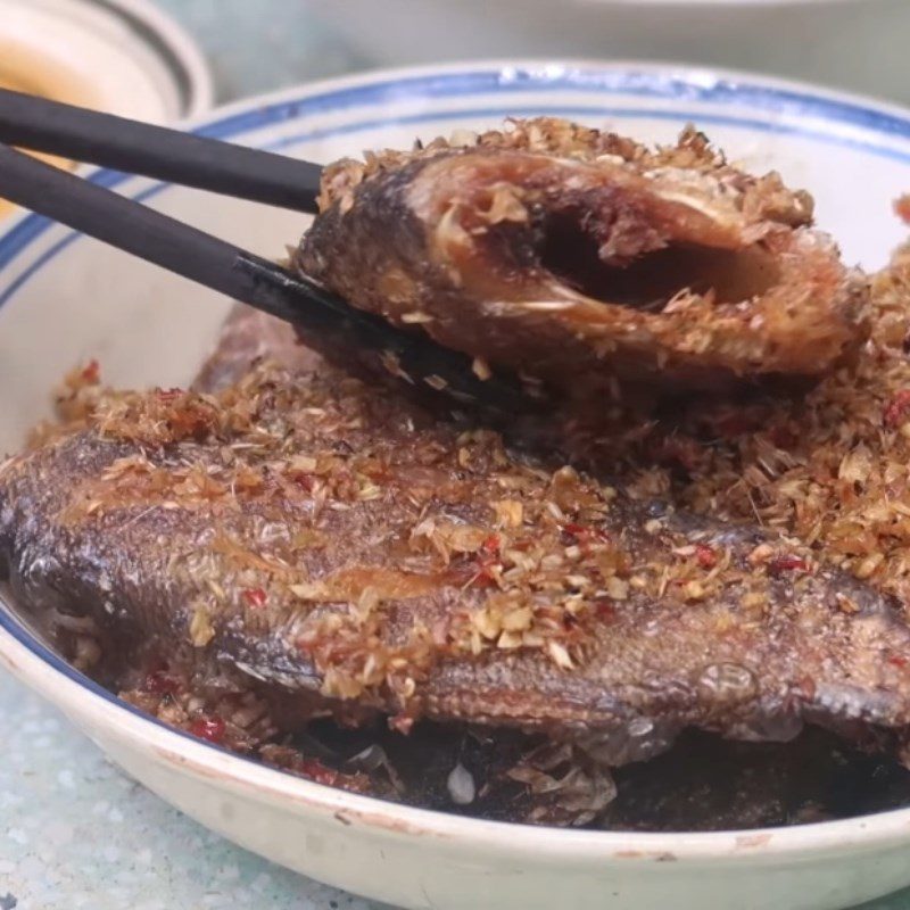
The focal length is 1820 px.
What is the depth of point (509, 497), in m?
0.279
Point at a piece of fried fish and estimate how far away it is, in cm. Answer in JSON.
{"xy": [590, 259], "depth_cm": 27.0}
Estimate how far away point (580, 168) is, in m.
0.259
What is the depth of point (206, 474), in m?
0.282
